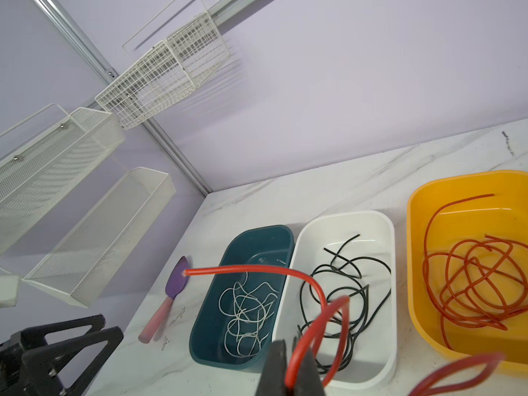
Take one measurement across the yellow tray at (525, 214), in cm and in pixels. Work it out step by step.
True span ≈ 24.4 cm
Edges: (511, 170), (520, 376)
Apparent span = √((520 − 511)² + (376 − 170)²) = 206 px
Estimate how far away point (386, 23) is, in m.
0.445
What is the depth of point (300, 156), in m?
0.708
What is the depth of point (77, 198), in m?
0.604
